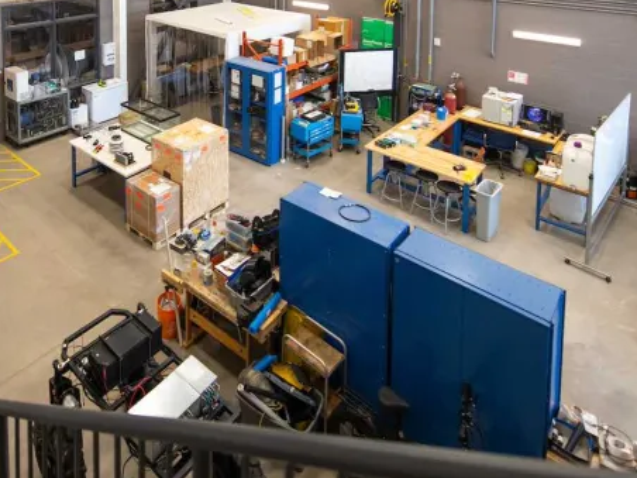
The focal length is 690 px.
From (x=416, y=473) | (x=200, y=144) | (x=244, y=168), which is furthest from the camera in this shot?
(x=244, y=168)

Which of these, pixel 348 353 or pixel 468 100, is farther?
pixel 468 100

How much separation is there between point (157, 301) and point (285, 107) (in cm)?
515

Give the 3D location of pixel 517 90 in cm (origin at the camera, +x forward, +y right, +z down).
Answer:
(1227, 336, -254)

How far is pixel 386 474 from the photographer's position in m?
1.11

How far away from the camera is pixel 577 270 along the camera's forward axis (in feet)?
29.8

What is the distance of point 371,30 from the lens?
1370 cm

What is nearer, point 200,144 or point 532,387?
point 532,387

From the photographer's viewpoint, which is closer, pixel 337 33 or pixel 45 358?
pixel 45 358

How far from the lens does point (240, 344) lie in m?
6.55

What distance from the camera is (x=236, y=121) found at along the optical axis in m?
12.1

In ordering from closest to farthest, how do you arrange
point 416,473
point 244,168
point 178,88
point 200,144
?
point 416,473
point 200,144
point 244,168
point 178,88

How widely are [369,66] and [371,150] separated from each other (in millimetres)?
2790

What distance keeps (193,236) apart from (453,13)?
286 inches

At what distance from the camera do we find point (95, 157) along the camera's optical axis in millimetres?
9790

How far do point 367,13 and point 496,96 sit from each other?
12.4 feet

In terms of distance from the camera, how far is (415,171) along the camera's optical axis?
10.5 metres

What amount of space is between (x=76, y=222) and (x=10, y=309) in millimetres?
2272

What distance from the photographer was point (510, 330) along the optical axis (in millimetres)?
4726

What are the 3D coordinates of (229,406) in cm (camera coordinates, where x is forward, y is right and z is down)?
(509, -67, 124)

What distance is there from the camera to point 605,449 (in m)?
4.78

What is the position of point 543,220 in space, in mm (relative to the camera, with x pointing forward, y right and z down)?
(10000, 3057, -263)

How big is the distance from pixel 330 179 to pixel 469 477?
10449mm
